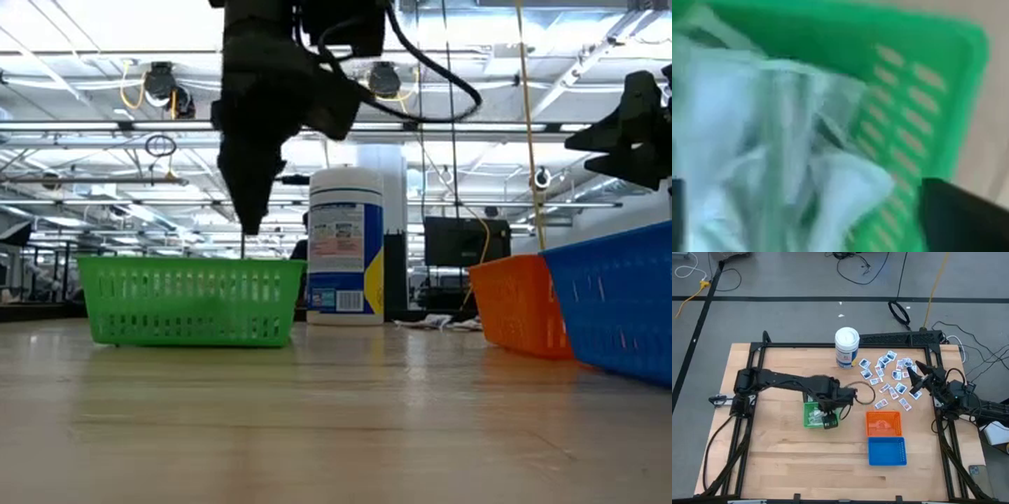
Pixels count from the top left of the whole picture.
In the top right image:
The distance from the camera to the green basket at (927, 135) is 15.1 cm.
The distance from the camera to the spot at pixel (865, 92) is 18.4 cm.
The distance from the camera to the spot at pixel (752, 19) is 16.6 cm.
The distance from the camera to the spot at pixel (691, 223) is 15.7 cm.
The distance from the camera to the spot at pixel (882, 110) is 17.5 cm.
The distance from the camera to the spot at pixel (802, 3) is 12.0 cm.
